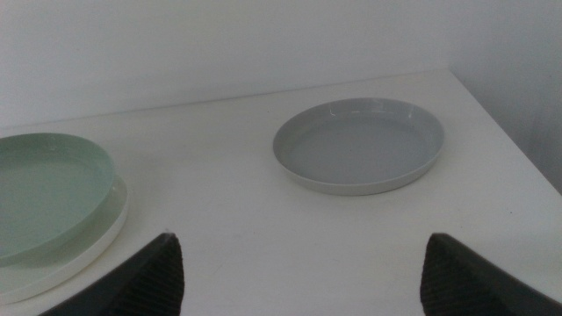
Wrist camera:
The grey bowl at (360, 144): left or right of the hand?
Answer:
right
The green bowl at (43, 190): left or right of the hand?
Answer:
left
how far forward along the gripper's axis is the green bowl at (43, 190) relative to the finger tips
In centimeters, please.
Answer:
31.1 cm
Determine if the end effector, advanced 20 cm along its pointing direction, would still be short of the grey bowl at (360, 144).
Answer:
yes
